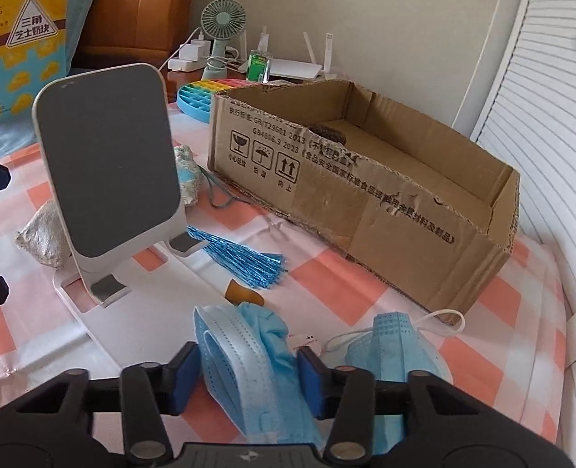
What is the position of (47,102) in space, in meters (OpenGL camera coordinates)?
(-0.088, 0.053, -0.097)

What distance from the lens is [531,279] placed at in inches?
11.75

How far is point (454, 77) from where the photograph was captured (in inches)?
31.75

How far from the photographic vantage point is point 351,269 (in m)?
0.246

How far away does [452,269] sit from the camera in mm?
200

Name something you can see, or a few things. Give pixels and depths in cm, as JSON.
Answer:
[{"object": "blue tassel", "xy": [238, 255], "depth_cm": 22.6}, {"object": "crumpled blue face mask", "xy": [249, 362], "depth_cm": 11.2}, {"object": "yellow snack bag", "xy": [15, 44], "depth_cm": 43.9}]

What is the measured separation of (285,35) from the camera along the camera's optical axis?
0.867 meters

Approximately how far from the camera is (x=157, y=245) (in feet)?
0.700

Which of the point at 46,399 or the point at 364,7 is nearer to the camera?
the point at 46,399

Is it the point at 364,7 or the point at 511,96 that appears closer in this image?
the point at 511,96

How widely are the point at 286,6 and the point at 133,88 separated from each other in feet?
2.988

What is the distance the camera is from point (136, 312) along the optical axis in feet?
0.561

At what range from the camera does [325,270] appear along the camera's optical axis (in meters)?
0.240

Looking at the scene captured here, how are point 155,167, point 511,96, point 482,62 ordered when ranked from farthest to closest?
point 482,62, point 511,96, point 155,167

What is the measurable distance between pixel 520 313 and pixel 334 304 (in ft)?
0.624

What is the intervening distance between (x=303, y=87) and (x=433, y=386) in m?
0.344

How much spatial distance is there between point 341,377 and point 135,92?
138mm

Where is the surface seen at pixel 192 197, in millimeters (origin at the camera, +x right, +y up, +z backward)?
(-70, 28, -244)
